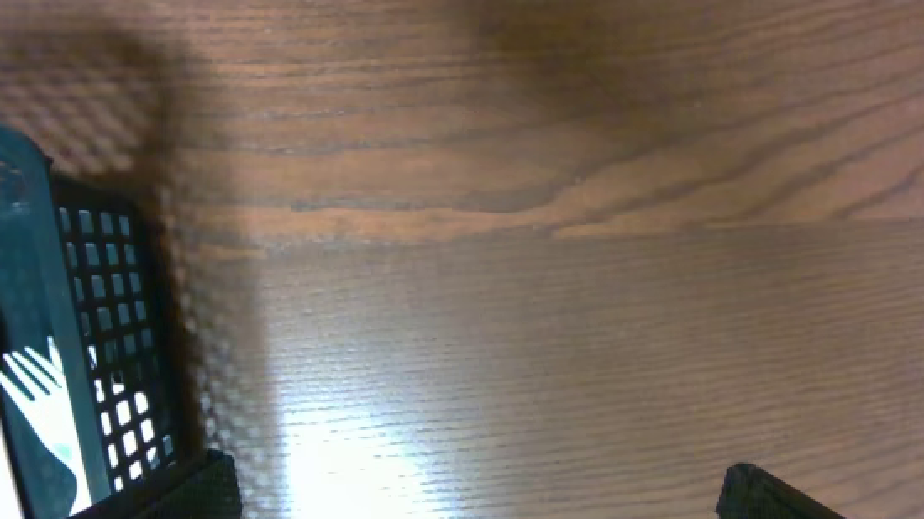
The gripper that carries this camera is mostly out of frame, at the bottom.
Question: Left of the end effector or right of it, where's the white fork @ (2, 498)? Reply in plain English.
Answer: To center on the white fork @ (2, 498), the arm must translate left.

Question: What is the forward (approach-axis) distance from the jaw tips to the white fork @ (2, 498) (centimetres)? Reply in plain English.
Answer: The axial distance from the jaws to the white fork @ (2, 498) is 11.8 cm.

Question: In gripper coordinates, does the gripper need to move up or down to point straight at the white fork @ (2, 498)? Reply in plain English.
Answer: In the gripper's frame, pointing straight at the white fork @ (2, 498) requires the gripper to move down.

